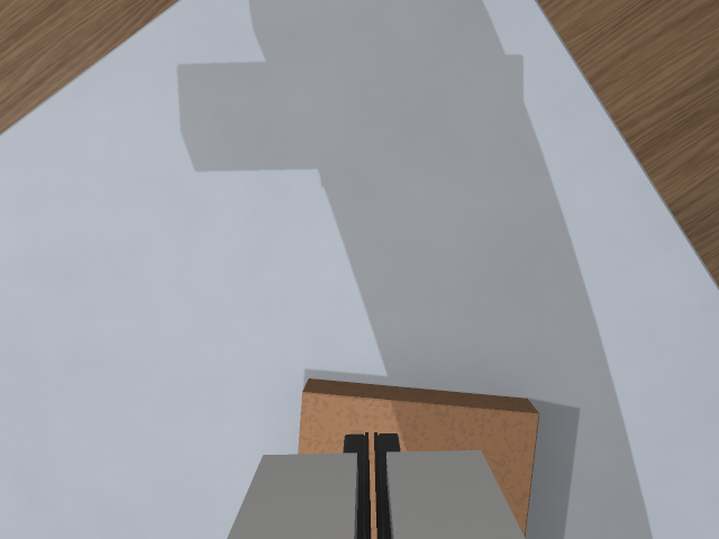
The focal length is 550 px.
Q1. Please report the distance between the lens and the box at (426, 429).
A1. ~307 millimetres.

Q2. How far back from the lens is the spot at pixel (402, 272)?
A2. ~326 millimetres.

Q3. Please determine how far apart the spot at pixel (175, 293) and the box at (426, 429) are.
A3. ~169 millimetres.

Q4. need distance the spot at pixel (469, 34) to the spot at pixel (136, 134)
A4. ~202 millimetres.

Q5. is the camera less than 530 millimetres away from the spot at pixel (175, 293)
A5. Yes.

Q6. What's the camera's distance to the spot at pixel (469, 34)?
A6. ~311 millimetres.

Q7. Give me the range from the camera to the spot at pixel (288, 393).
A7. ~337 millimetres.

